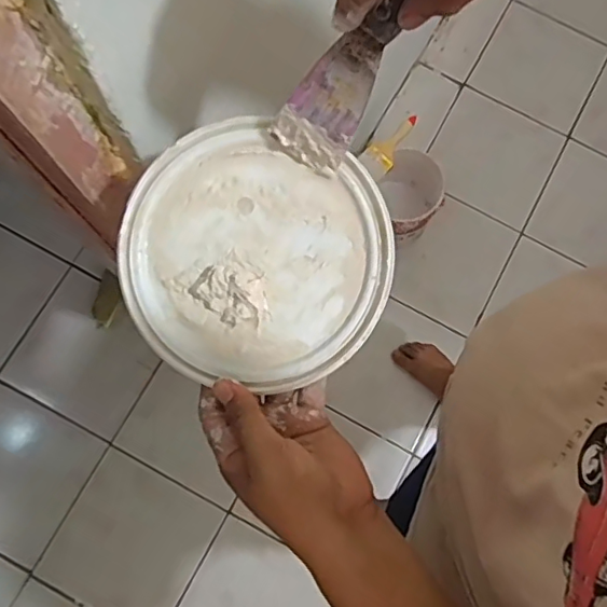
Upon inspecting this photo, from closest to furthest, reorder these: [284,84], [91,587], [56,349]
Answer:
[284,84] → [91,587] → [56,349]

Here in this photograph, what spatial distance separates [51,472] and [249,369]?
115.0cm

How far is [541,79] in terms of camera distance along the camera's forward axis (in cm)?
162.0

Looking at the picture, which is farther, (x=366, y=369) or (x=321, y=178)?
(x=366, y=369)

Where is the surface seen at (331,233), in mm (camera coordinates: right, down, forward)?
(19, -47, 407)

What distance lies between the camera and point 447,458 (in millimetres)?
414

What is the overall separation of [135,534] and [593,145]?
149.6cm

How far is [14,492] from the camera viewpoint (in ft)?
4.53

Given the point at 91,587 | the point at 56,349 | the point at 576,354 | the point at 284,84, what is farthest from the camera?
the point at 56,349

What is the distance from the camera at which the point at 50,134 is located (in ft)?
1.31

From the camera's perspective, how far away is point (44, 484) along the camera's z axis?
1373 mm

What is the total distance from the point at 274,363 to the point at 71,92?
0.721ft

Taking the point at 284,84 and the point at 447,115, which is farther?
the point at 447,115

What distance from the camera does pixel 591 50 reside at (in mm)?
1643

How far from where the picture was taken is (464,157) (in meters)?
1.56

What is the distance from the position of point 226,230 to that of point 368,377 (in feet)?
3.46

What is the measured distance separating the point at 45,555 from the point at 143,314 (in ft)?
3.77

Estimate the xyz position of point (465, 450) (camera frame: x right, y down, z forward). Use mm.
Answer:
(107, 96, 395)

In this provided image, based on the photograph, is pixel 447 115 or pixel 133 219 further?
pixel 447 115

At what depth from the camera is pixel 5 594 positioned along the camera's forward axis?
1.33 m

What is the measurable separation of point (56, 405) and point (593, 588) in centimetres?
137.8

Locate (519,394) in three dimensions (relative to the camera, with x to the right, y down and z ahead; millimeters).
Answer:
(134, 56, 370)

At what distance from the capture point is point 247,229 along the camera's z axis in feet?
1.35
